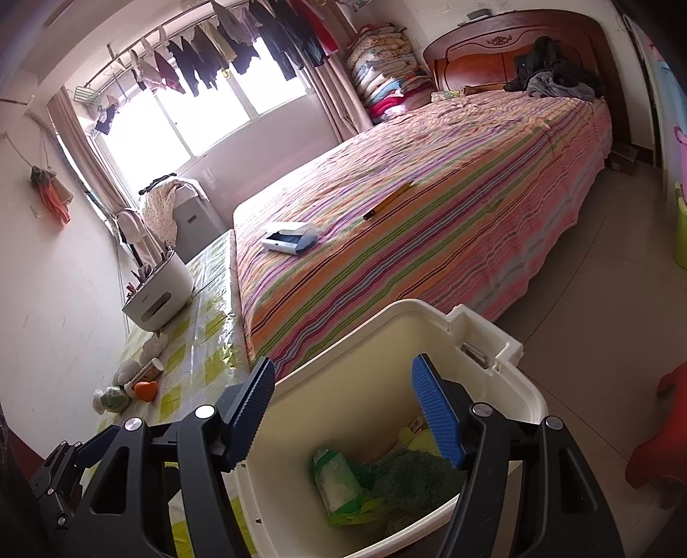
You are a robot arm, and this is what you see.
Is the point at (177,165) further back in the scene than the point at (211,362)? Return a boolean.
true
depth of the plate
not in frame
How much distance lies between the striped bed at pixel (472,215) and the point at (281,440), point to point?
about 47.5 cm
